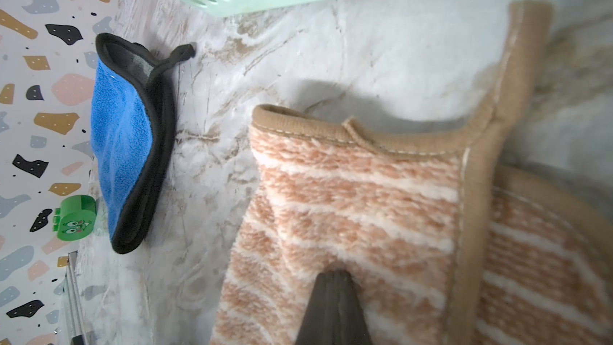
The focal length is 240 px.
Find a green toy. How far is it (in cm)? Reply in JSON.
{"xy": [75, 215], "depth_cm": 36.2}
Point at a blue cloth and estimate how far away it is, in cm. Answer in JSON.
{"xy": [121, 128], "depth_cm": 25.0}
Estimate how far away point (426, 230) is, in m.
0.07
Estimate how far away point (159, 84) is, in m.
0.23
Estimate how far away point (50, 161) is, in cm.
45.6
